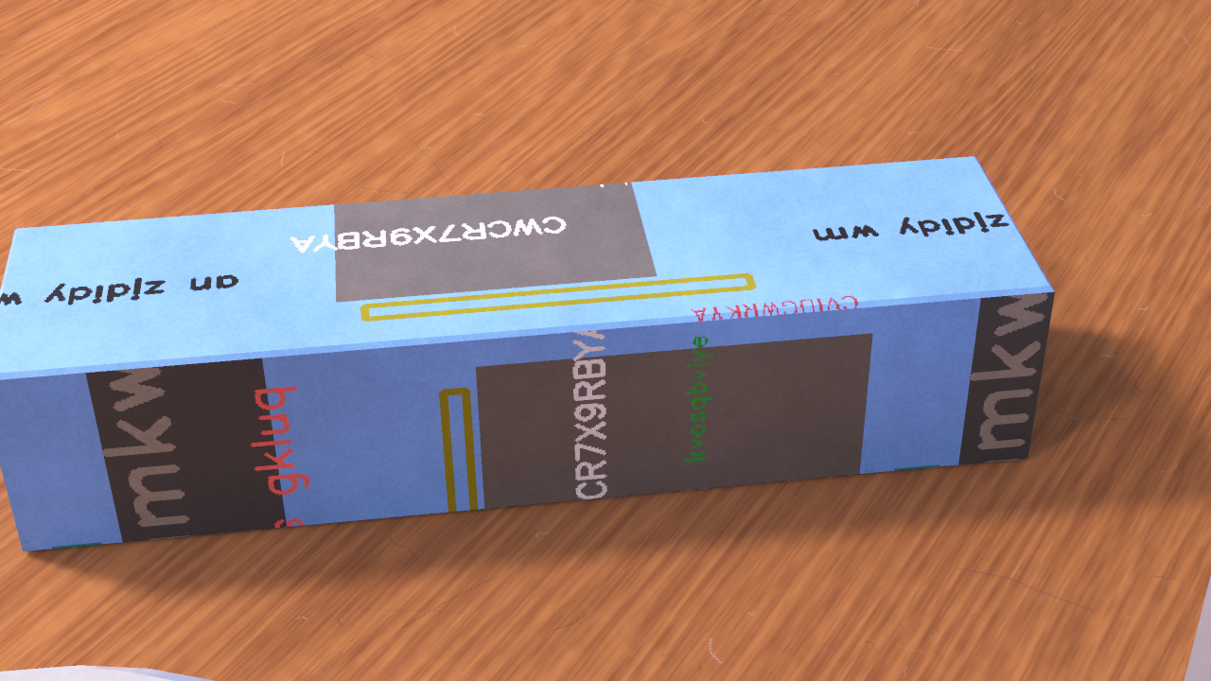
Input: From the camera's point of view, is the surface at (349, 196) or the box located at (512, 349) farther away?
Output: surface at (349, 196)
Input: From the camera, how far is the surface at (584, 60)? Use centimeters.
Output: 47.1
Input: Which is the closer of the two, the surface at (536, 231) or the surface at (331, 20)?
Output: surface at (536, 231)
